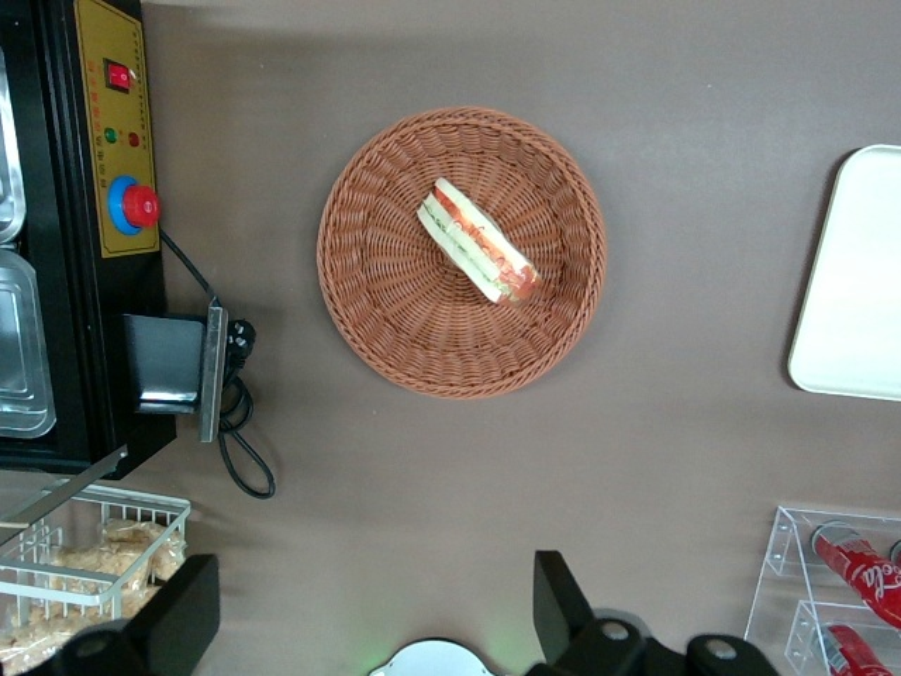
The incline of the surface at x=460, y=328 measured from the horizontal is 5°.
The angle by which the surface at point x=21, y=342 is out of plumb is 81°.
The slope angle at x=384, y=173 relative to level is 49°.
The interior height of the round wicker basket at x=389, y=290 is 4.4 centimetres.
